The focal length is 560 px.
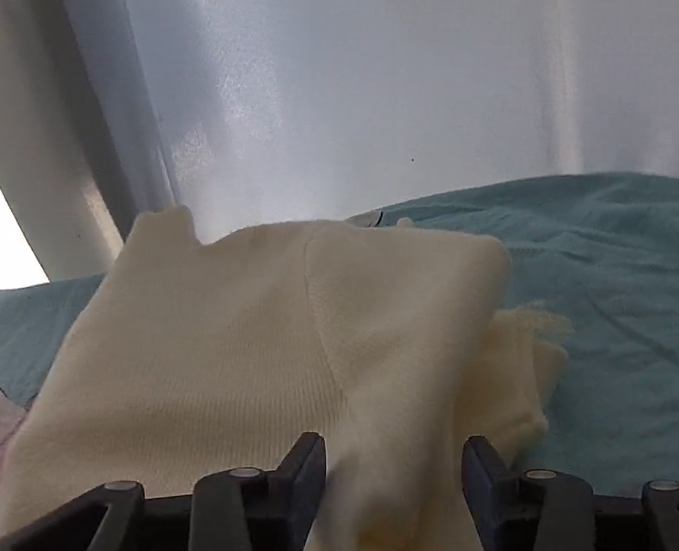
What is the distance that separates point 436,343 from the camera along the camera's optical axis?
0.17 meters

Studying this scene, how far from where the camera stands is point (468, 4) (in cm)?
38.0

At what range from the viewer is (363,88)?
429 millimetres

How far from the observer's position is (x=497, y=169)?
1.504ft

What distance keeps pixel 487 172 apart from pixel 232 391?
1.109 feet

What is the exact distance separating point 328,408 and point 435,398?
0.04 m

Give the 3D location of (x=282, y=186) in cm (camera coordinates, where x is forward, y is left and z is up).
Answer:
(48.4, 4.9, 7.6)

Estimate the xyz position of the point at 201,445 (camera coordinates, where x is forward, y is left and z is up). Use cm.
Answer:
(17.6, 4.6, -5.5)

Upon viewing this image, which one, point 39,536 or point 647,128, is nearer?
point 39,536

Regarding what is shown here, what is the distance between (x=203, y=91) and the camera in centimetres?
43.4

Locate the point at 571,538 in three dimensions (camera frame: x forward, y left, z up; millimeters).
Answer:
(68, -32, -36)

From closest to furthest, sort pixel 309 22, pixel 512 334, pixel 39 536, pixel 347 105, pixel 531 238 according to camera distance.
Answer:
pixel 39 536 → pixel 512 334 → pixel 531 238 → pixel 309 22 → pixel 347 105

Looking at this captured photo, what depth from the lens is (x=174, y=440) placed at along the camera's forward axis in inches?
7.07

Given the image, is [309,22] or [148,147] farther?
[148,147]

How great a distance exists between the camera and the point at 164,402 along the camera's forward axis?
193 millimetres

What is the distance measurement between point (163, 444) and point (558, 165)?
15.41 inches

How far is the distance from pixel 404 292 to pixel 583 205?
0.765ft

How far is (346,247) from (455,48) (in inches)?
9.77

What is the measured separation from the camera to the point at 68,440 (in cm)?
19.8

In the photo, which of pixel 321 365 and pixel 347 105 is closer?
pixel 321 365

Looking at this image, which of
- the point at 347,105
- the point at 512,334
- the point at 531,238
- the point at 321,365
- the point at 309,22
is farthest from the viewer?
the point at 347,105

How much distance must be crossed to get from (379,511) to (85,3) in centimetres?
43.3

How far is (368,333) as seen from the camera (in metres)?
0.19
